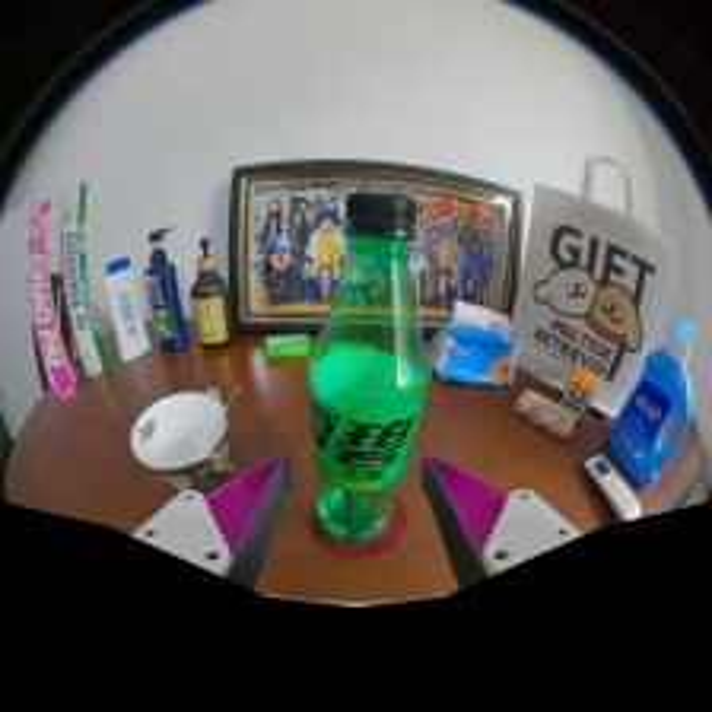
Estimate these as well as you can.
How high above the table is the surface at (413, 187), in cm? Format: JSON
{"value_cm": 30.7}
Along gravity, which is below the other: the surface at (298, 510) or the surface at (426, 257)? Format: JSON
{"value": "surface at (298, 510)"}
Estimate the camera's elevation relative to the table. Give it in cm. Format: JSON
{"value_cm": 24.2}
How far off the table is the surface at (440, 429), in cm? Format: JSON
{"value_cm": 0.0}
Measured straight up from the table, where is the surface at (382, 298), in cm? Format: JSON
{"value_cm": 20.9}
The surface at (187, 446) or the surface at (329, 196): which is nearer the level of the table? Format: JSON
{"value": "surface at (187, 446)"}
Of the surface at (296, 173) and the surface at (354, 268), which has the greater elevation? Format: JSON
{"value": "surface at (296, 173)"}
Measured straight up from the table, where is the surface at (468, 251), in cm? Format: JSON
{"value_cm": 18.8}
